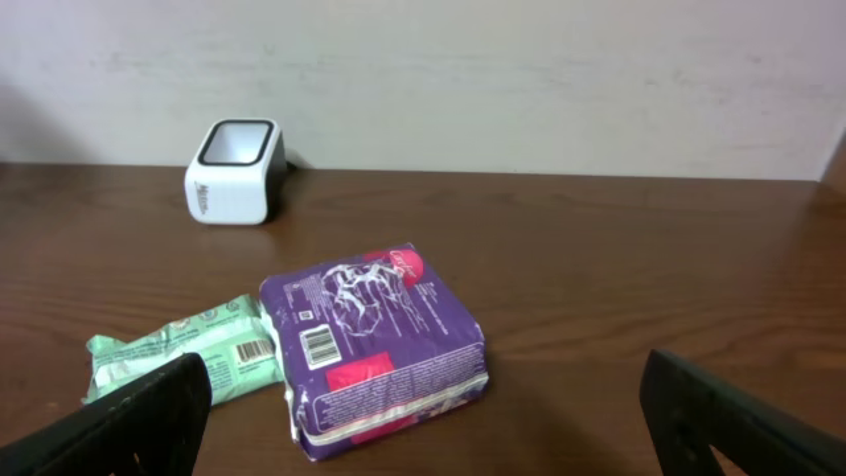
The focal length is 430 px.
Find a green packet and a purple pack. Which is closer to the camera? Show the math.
Green packet: at (225, 332), depth ≈ 28.5 cm
Purple pack: at (380, 344), depth ≈ 24.0 cm
Depths: 24.0 < 28.5
Closer to the camera: purple pack
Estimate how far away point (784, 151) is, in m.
0.568
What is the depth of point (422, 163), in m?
0.595
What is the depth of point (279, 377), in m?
0.285
